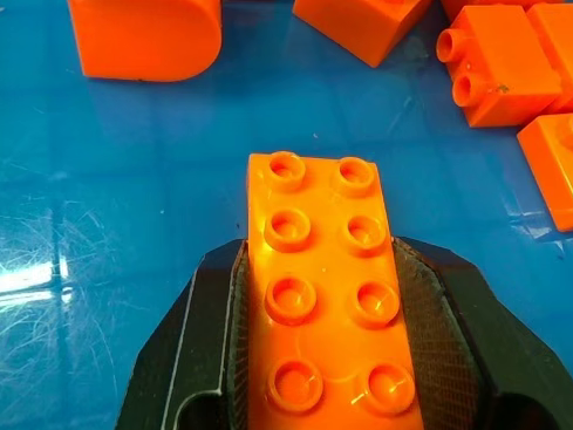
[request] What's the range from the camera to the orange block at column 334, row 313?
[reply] 0.091 m
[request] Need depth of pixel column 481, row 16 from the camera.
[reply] 0.142 m
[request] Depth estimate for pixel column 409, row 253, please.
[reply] 0.095 m
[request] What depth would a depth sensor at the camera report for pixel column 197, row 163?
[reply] 0.118 m
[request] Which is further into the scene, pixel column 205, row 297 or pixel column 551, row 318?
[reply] pixel column 551, row 318
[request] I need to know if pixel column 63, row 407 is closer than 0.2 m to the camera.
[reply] yes
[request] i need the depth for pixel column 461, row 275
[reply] 0.081 m
